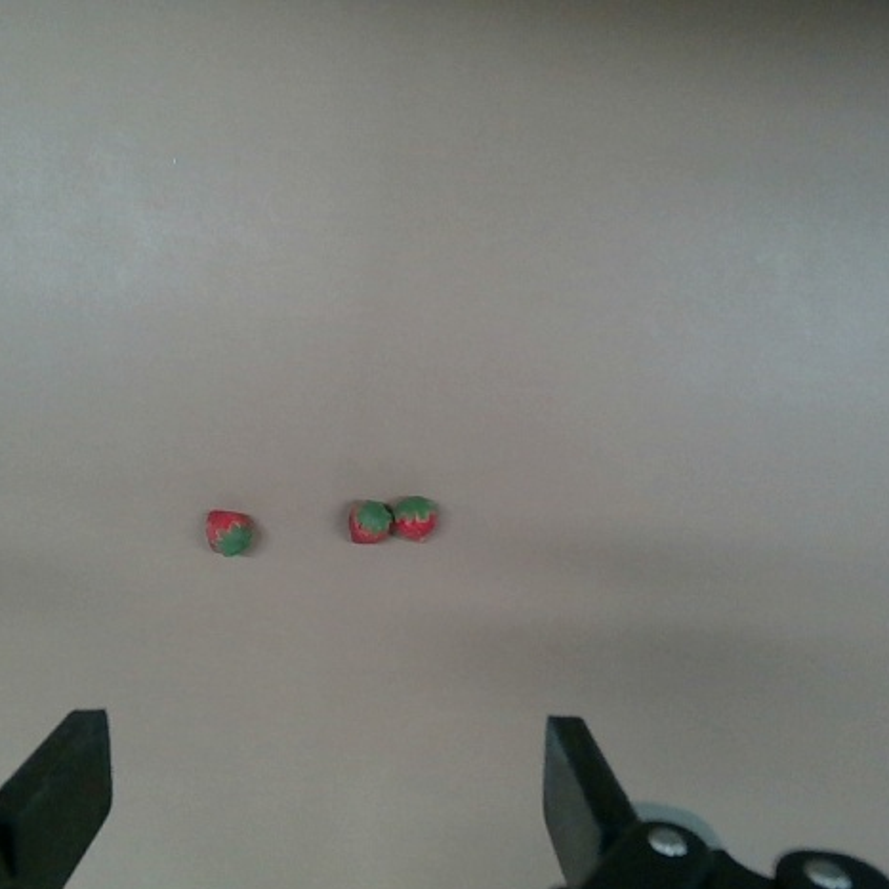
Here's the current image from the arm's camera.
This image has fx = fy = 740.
1. How far must the fingertips go to be at the red strawberry located at [367, 516]?
about 38.0 centimetres
